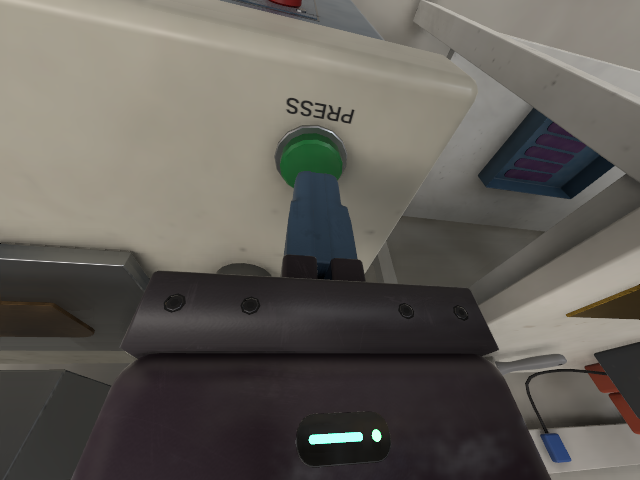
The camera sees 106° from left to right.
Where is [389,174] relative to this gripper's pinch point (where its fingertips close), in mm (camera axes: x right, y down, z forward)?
(54, -26, 42)

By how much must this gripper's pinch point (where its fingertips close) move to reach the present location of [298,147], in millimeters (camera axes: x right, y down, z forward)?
(-8, -33, 10)

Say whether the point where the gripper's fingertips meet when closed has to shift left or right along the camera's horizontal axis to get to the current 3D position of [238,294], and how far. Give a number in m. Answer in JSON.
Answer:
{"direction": "left", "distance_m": 0.017}

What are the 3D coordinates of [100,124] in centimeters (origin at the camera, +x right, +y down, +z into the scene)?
(-12.4, -6.5, 13.6)

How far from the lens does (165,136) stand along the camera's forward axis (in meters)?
0.143

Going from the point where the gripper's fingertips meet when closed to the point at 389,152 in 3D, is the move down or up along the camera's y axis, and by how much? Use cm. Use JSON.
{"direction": "up", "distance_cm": 3.7}

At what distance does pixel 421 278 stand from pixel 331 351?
1.052m

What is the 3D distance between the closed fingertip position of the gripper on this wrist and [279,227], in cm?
8.6

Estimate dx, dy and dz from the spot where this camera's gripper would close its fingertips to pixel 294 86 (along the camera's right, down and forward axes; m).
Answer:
(-0.009, -0.059, -0.004)

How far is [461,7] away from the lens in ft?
2.427

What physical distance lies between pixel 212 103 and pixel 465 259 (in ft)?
4.139

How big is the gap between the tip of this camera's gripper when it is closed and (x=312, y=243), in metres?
0.049

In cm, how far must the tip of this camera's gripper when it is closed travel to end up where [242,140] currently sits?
6.1

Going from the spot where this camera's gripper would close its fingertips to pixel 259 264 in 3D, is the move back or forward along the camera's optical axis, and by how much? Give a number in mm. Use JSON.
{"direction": "forward", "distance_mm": 124}

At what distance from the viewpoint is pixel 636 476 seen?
0.701 metres

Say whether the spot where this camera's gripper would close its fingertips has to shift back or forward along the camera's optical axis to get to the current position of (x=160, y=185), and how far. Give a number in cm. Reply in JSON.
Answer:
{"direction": "forward", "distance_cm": 4.0}

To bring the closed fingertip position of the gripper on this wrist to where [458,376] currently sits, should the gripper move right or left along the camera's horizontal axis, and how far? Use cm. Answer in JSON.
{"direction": "right", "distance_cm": 3.9}

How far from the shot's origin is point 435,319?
69mm

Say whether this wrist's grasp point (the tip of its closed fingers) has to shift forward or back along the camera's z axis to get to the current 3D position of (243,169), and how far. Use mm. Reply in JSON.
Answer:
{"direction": "forward", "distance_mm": 33}
